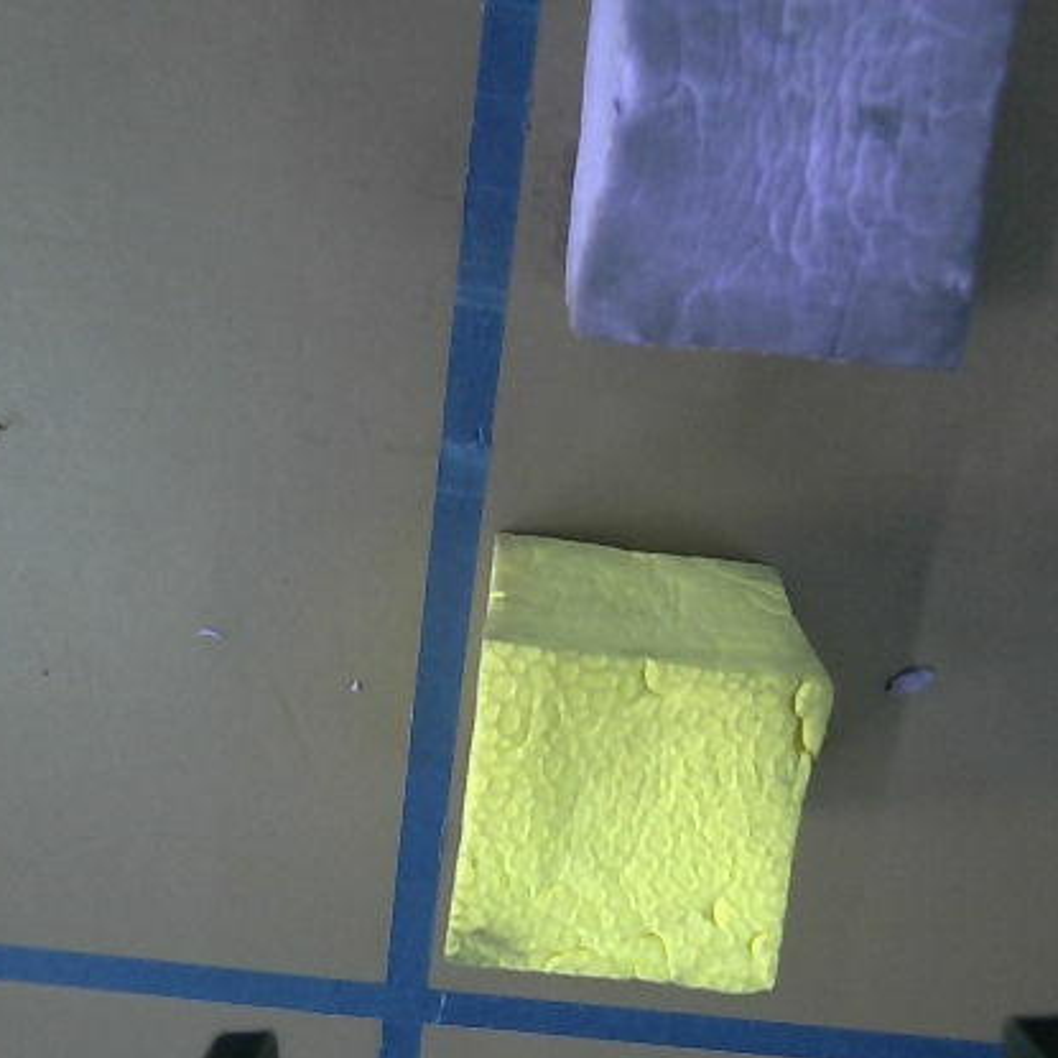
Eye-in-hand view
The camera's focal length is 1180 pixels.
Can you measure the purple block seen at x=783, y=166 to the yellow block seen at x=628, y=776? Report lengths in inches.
About 3.7 inches.

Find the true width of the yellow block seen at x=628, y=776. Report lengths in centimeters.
About 5.6 centimeters.

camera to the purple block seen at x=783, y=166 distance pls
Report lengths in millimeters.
About 163 millimeters.

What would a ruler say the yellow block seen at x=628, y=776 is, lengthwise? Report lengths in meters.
About 0.083 meters.

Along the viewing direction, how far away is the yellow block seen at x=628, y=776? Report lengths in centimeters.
About 19.2 centimeters.

